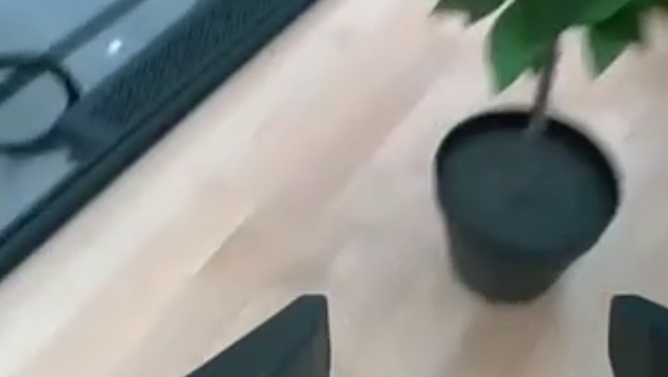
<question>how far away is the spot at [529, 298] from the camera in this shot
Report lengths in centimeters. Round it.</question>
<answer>Approx. 47 centimeters.</answer>
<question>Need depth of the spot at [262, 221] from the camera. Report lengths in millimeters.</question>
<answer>Approx. 540 millimeters.</answer>
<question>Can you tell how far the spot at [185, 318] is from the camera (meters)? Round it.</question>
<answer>Approx. 0.49 meters.</answer>
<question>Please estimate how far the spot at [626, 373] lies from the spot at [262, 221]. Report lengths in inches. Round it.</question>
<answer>Approx. 18 inches.</answer>
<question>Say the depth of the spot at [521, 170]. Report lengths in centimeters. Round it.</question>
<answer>Approx. 45 centimeters.</answer>
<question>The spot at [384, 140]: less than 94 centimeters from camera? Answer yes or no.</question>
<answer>Yes.</answer>
